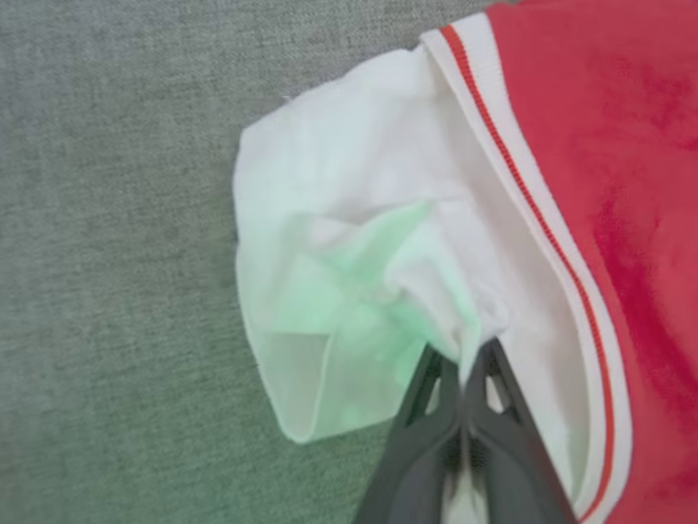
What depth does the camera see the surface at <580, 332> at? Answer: 4.8 in.
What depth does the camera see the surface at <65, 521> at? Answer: 5.0 in.
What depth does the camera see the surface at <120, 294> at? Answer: 5.1 in.
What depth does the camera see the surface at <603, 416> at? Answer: 4.7 in.
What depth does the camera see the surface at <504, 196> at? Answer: 4.9 in.
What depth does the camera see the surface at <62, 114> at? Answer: 5.3 in.
